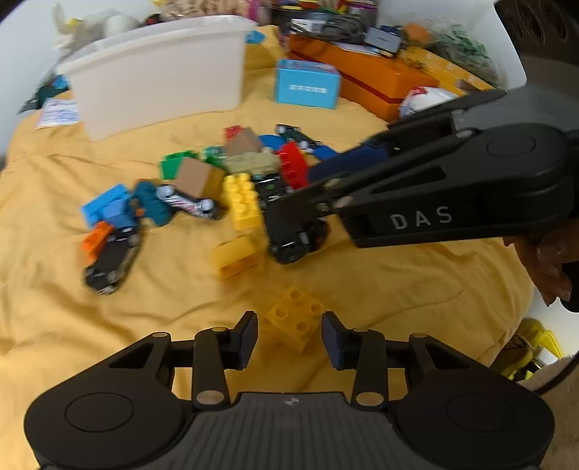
Compared with 0.61 inches, is the small yellow brick located at (x=236, y=255) wider?
yep
The white plastic bin located at (x=145, y=75): which way does the small yellow brick located at (x=236, y=255) have to move to get there, right or left?
left
The blue carton located at (x=306, y=84): which way does the yellow cloth located at (x=465, y=294) have to move to get there, right or left?
left
Would you say the small yellow brick located at (x=236, y=255) is closer to the viewer than the blue carton located at (x=306, y=84), or farther from the viewer?
closer
